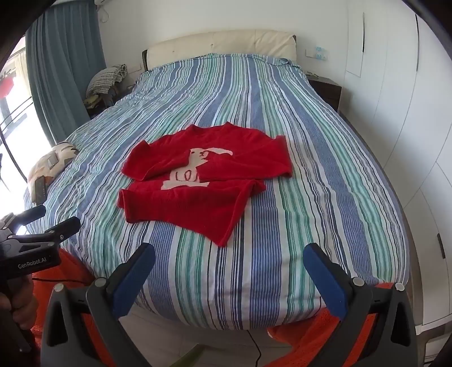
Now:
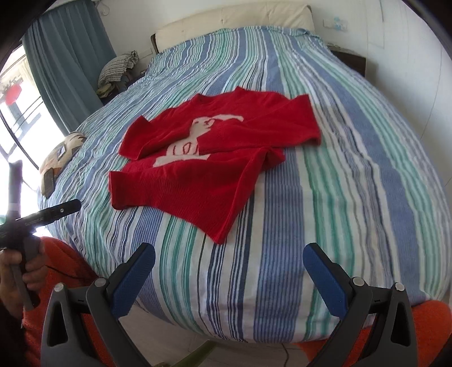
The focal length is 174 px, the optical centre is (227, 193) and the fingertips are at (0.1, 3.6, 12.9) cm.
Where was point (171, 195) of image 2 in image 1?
[181, 213]
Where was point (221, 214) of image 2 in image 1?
[222, 227]
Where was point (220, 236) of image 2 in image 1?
[223, 242]
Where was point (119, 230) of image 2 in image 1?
[133, 241]
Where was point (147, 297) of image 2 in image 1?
[159, 296]
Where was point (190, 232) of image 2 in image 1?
[199, 240]
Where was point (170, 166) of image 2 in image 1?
[179, 190]
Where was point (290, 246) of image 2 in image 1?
[271, 247]
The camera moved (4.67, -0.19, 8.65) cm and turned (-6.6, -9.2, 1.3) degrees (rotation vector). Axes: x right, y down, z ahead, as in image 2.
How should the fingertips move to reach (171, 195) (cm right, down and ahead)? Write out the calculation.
Match in image 1: (181, 213)
Lens distortion: small
With the camera's turn undone = (181, 213) rotated by (6.6, 9.2, -1.3) degrees = (210, 193)
Disparity in x = 210 − 171 = 39 px
Pixels from centre = 210 − 227 = -17 px
Depth = (focal length × move right − pixels from centre × move ahead) / disparity = (174 × 4.67 − (-17) × 8.65) / 39 = (812.58 − (-147.05)) / 39 = 959.63 / 39 = 24.6 cm
Right of the camera ≈ -8.3 cm
Down from the camera ≈ 0.3 cm
Offset = (right, down, depth) − fingertips = (-8.3, 0.3, 24.6) − (0.1, 3.6, 12.9) = (-8.4, -3.3, 11.7) cm
Between the fingers? no
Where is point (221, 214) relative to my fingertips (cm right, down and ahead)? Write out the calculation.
Match in image 1: (222, 227)
Lens distortion: small
With the camera's turn undone = (222, 227) rotated by (6.6, 9.2, -1.3) degrees = (251, 207)
Disparity in x = 251 − 221 = 30 px
Pixels from centre = 251 − 227 = 24 px
Depth = (focal length × move right − pixels from centre × move ahead) / disparity = (174 × 4.67 − 24 × 8.65) / 30 = (812.58 − 207.6) / 30 = 604.98 / 30 = 20.2 cm
Right of the camera = (x − centre x) × depth / focal length = (221 − 227) × 20.2 / 174 = -0.7 cm
Down from the camera = (y − centre y) × depth / focal length = (214 − 193) × 20.2 / 174 = 2.4 cm
Offset = (right, down, depth) − fingertips = (-0.7, 2.4, 20.2) − (0.1, 3.6, 12.9) = (-0.8, -1.2, 7.3) cm
Between the fingers? no
